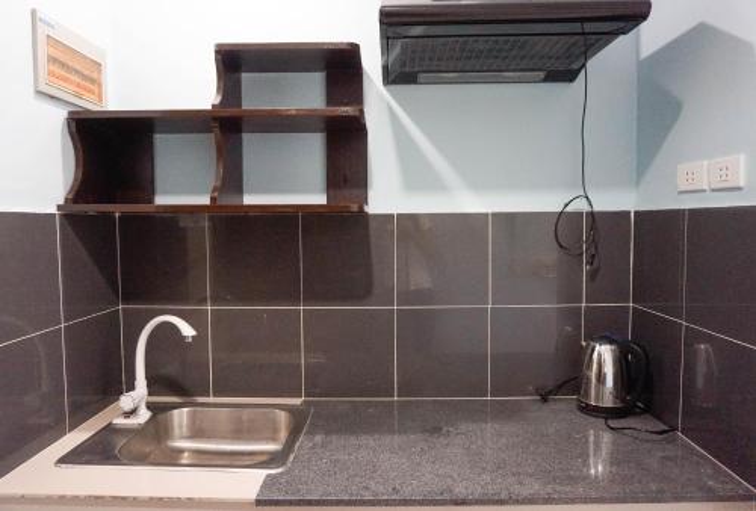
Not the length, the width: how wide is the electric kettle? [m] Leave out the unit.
0.22
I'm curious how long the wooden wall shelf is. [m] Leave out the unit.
0.83
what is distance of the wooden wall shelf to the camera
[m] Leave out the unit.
1.89
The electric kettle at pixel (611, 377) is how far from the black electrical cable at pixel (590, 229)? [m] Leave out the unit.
0.44
